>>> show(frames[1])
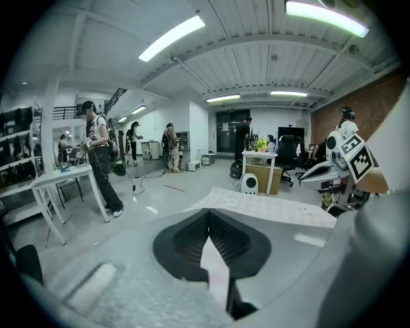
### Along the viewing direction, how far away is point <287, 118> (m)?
3.3

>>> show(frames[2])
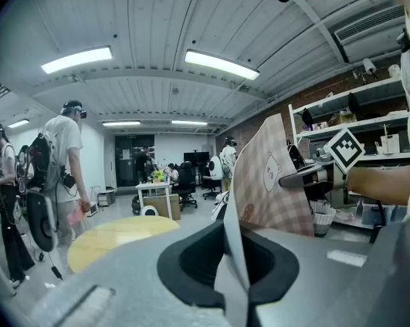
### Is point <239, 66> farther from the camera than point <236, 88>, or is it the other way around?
point <236, 88>

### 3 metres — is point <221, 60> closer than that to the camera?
Yes

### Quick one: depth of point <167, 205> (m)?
2.2

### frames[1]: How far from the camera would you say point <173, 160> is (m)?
2.8

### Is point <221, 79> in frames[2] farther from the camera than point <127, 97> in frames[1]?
No

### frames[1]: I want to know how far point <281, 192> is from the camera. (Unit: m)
1.6

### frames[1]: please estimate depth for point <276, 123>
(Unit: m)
3.6

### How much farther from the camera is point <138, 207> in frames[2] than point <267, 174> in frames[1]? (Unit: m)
0.9

